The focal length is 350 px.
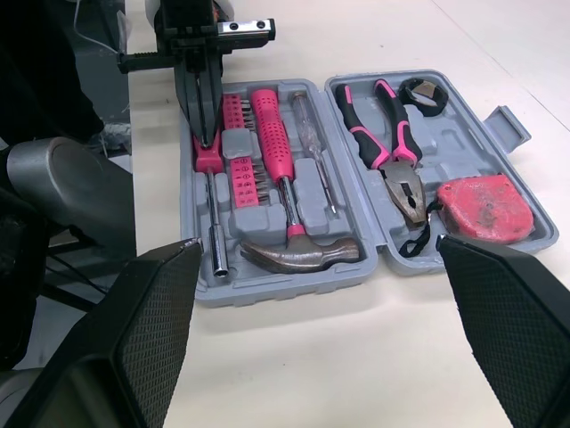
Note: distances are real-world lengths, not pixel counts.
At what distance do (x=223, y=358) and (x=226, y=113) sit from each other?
193 millimetres

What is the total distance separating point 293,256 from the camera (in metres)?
0.218

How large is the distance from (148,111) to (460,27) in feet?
1.278

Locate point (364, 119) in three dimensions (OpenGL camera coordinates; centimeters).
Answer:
(6.8, 8.5, -31.2)

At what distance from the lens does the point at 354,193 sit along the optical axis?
0.817 ft

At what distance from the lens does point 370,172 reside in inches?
10.41

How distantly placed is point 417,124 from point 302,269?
0.568ft

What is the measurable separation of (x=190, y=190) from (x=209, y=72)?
0.303ft

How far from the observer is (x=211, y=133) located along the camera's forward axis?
25.8cm

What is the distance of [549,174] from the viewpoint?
0.960ft

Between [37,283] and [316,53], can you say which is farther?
[316,53]

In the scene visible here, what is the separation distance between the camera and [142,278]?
7.0cm

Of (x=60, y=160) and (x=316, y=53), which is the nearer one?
(x=60, y=160)

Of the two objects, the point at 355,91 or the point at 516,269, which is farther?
the point at 355,91

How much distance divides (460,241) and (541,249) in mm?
188

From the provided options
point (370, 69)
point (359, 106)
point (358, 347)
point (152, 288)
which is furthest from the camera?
point (370, 69)

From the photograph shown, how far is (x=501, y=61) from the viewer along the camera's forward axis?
1.295 ft

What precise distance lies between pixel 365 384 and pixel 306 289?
0.061 metres

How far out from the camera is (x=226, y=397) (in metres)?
0.185

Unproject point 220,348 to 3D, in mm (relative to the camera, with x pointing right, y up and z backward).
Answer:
(-38, -76, -199)

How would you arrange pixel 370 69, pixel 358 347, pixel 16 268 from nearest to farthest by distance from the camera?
pixel 358 347 < pixel 16 268 < pixel 370 69

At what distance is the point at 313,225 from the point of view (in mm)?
236

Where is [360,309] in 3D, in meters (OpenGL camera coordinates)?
(0.045, -0.058, -0.217)
